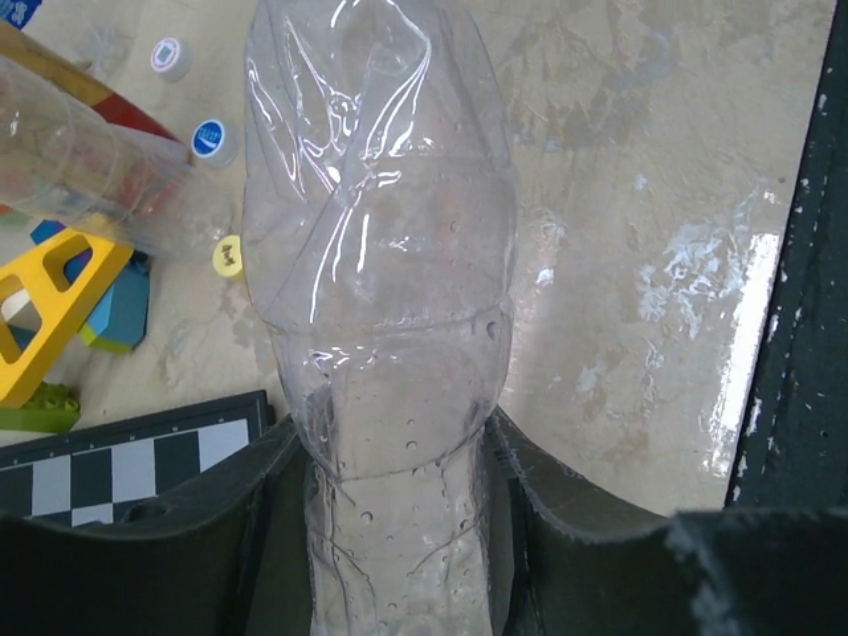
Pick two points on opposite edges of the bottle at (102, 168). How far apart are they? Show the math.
Real span ≈ 6.0 cm
Endpoints: (74, 227), (123, 127)
Apparent span = √((123 - 74)² + (227 - 127)²) = 111 px
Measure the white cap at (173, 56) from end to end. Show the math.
Real span ≈ 3.0 cm
Endpoints: (157, 72), (185, 45)
Apparent span = √((185 - 157)² + (72 - 45)²) = 39 px
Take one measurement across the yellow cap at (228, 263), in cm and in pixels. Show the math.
Real span ≈ 2.9 cm
Endpoints: (228, 236), (228, 278)
Apparent span = 278 - 236 = 42 px
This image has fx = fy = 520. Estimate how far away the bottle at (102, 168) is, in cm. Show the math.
Depth = focal length × real span / apparent span = 520 × 6.0 / 111 = 28.1 cm
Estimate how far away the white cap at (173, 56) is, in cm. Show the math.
Depth = focal length × real span / apparent span = 520 × 3.0 / 39 = 40.0 cm
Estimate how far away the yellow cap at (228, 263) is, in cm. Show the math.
Depth = focal length × real span / apparent span = 520 × 2.9 / 42 = 35.9 cm
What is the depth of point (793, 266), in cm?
24.3
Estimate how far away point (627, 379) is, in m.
0.261
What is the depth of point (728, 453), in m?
0.241
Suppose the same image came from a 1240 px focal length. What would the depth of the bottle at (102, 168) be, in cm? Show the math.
Depth = focal length × real span / apparent span = 1240 × 6.0 / 111 = 67.0 cm
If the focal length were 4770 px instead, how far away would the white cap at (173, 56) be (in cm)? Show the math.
Depth = focal length × real span / apparent span = 4770 × 3.0 / 39 = 366.9 cm
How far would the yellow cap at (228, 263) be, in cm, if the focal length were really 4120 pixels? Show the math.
Depth = focal length × real span / apparent span = 4120 × 2.9 / 42 = 284.5 cm
